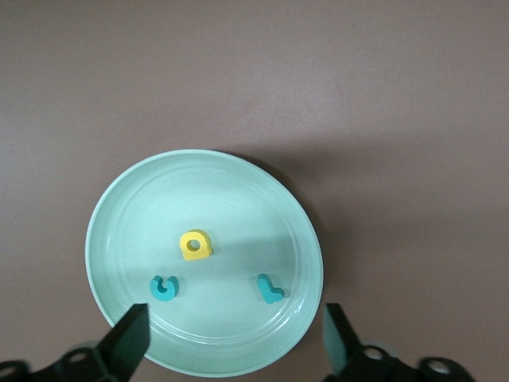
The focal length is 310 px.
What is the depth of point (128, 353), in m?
0.13
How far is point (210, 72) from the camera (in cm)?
24.2
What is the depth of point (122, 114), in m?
0.26
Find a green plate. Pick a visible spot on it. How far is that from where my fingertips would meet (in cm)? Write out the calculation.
Where the fingertips would meet: pixel (237, 311), depth ≈ 16.4 cm
Green plate: pixel (120, 203), depth ≈ 25.6 cm
Ahead = object depth - fingertip depth = 25.6 - 16.4 = 9.2 cm
Right of the fingertips ≈ -10.4 cm
Down from the fingertips ≈ -5.5 cm
Total distance = √(ahead² + right² + down²) = √(9.2² + (-10.4)² + (-5.5)²) = 14.9 cm
